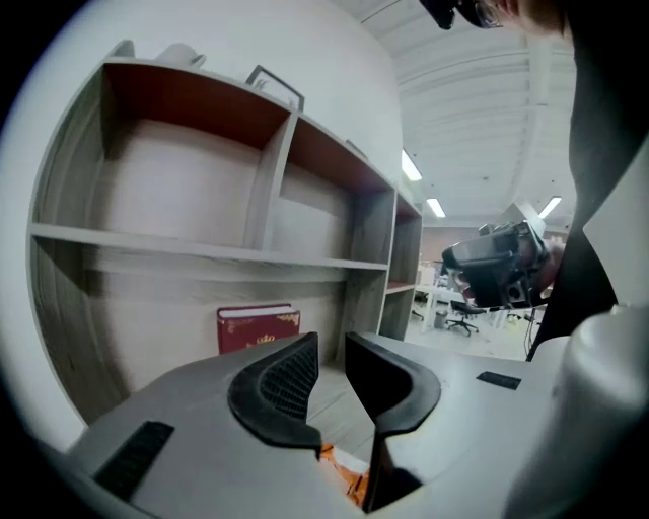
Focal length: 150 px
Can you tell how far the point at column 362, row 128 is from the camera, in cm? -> 46.3 cm.
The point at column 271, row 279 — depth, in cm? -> 31.2 cm.
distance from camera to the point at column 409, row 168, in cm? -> 191.1 cm.
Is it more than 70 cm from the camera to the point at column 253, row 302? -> No.
